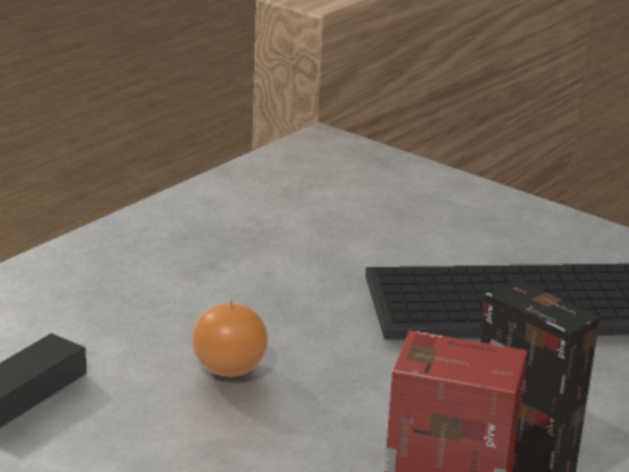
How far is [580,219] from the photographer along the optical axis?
1728 millimetres

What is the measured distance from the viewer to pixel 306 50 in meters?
2.02

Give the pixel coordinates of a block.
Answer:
[24,379]

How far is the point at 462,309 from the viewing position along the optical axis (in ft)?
4.89

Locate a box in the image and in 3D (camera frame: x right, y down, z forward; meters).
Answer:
(450, 447), at (0.102, 0.158, 1.119)

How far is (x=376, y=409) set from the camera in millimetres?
1352

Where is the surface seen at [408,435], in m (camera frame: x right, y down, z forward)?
(0.071, 0.150, 1.125)

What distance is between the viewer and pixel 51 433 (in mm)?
1295

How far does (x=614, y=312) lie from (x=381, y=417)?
0.30 metres

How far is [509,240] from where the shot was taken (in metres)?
1.67

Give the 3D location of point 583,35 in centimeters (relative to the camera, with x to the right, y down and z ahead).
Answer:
(46.5, -34.7, 260.8)

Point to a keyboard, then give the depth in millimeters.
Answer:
[583, 285], 1548 millimeters

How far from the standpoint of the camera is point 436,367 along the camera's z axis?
1.11 metres

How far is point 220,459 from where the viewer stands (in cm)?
127.2
